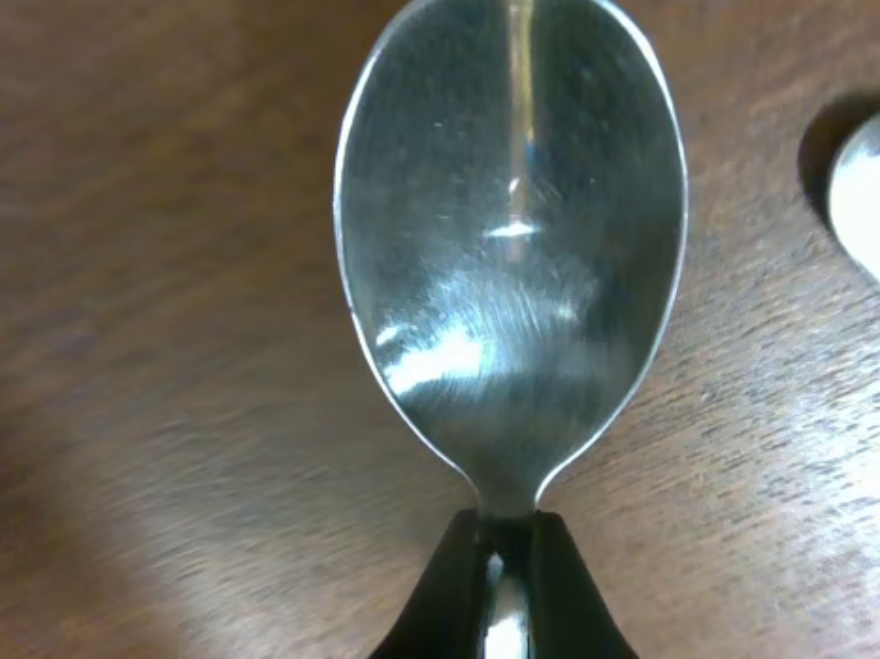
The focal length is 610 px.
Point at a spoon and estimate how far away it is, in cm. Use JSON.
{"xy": [511, 185], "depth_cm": 8.5}
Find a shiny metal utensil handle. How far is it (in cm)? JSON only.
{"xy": [473, 618], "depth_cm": 7.0}
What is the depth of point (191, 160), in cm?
8.5
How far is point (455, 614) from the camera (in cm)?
6.3
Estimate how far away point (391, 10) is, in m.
0.08
